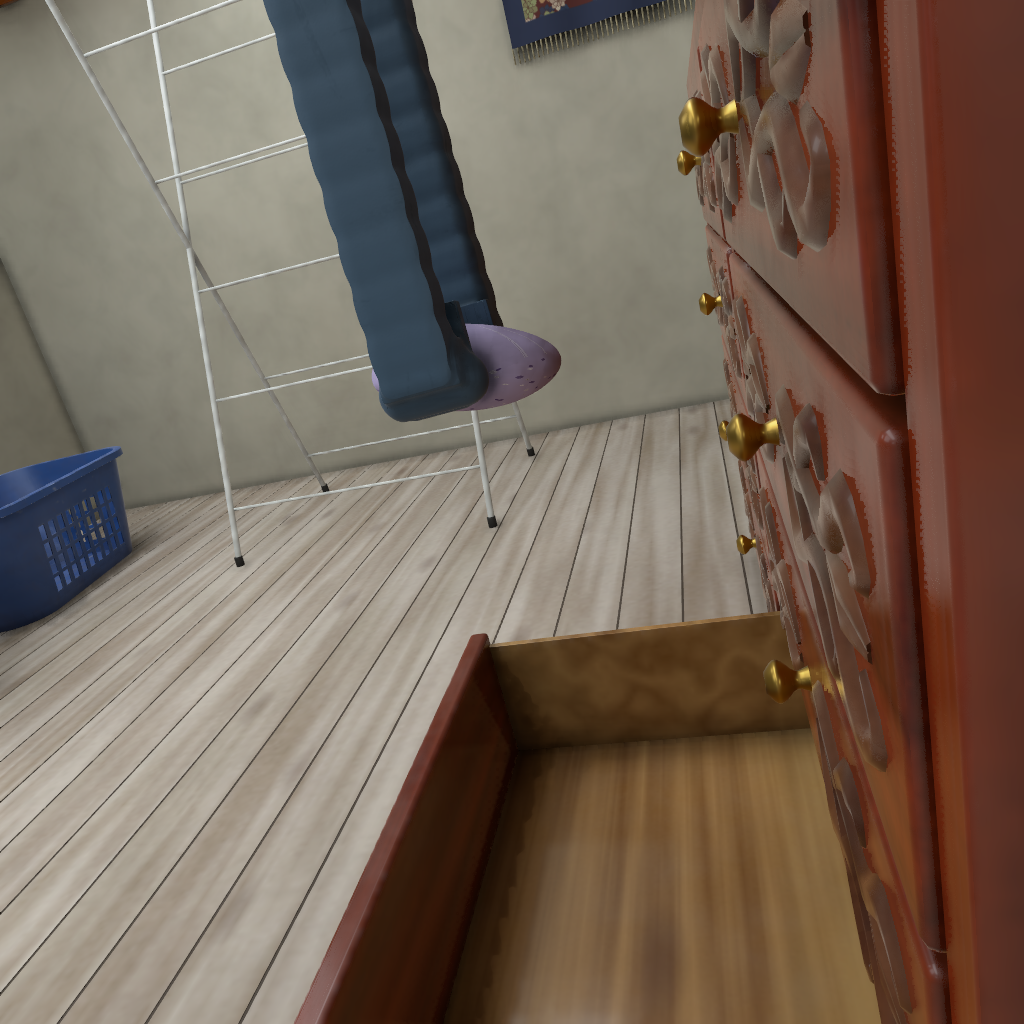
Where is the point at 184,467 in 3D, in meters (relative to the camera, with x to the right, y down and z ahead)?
(-1.046, -0.142, 2.521)

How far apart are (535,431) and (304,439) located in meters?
0.714

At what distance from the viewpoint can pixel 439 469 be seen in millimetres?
2149

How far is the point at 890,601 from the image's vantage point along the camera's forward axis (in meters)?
0.168

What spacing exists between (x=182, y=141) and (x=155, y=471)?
3.274ft

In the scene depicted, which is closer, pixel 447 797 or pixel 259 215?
pixel 447 797

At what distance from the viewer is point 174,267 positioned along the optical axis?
2.276 meters

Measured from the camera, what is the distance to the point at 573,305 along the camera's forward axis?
6.904 feet

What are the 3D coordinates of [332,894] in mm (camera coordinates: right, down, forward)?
(-174, 370, 764)

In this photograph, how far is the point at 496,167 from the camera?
2013 millimetres

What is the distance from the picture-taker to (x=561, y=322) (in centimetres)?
212.7

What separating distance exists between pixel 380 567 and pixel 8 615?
86.2cm

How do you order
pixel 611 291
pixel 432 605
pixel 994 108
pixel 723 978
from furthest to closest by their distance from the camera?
pixel 611 291 > pixel 432 605 > pixel 723 978 > pixel 994 108

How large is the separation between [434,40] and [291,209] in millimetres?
571

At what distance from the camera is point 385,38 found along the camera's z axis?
37.6 cm

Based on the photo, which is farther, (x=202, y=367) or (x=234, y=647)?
(x=202, y=367)

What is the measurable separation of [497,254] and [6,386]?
149.8cm

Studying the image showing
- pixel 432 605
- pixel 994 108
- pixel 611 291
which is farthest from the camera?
pixel 611 291

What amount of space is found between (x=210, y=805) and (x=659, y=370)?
1.581 meters

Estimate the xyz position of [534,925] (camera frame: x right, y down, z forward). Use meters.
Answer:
(0.017, 0.304, 0.581)

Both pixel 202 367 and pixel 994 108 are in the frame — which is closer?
pixel 994 108

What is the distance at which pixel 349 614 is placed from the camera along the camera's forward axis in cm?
138.1

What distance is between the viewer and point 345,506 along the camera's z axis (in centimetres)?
202.9
